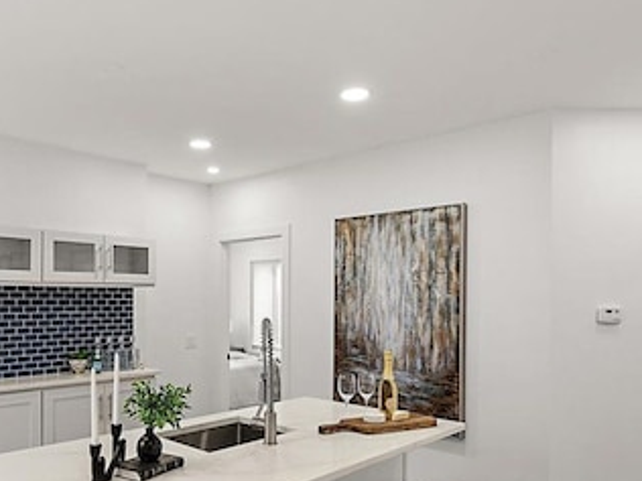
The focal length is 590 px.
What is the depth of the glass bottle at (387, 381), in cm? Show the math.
Edge pixels: (389, 349), (389, 421)
Real size ≈ 31.8 cm
Size in pixels = 421 − 349 = 72 px
Distance from the camera = focal length × real size / size in pixels = 590 × 31.8 / 72 = 260.6 cm
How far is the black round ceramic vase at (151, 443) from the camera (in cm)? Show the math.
Edge pixels: (149, 425), (149, 464)
Real size ≈ 12.3 cm
Size in pixels = 464 − 425 = 39 px
Distance from the camera = focal length × real size / size in pixels = 590 × 12.3 / 39 = 186.1 cm
